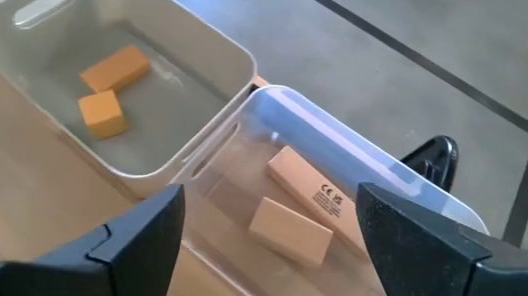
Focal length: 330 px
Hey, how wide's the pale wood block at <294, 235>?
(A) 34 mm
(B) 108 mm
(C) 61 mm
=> (A) 34 mm
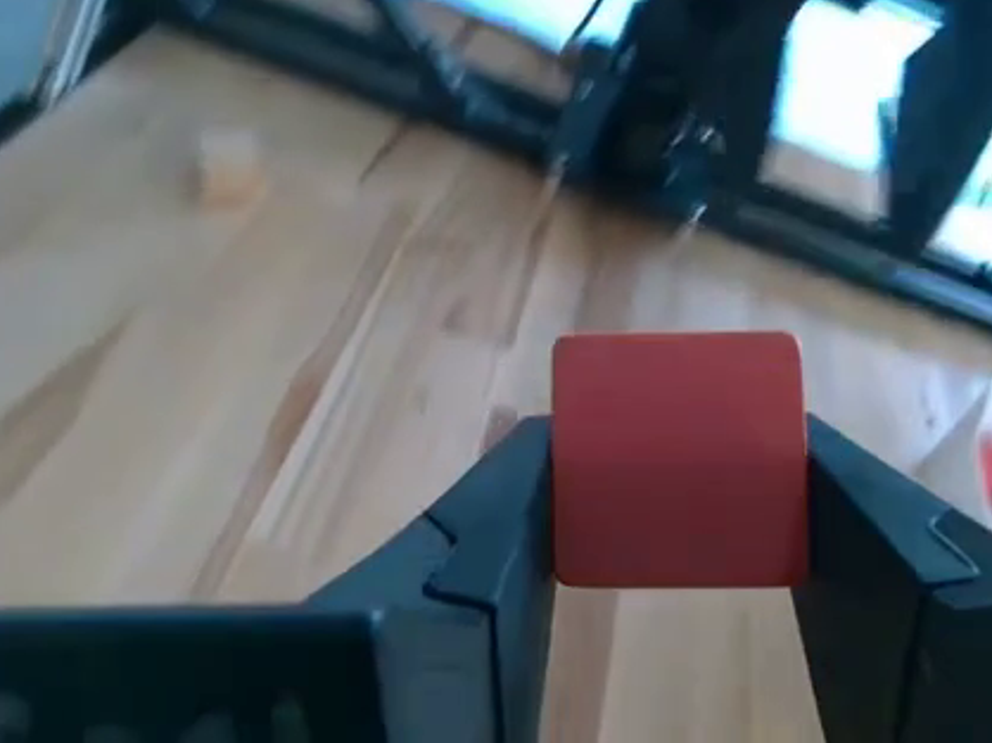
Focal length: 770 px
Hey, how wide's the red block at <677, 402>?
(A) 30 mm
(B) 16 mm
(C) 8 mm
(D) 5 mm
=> (A) 30 mm
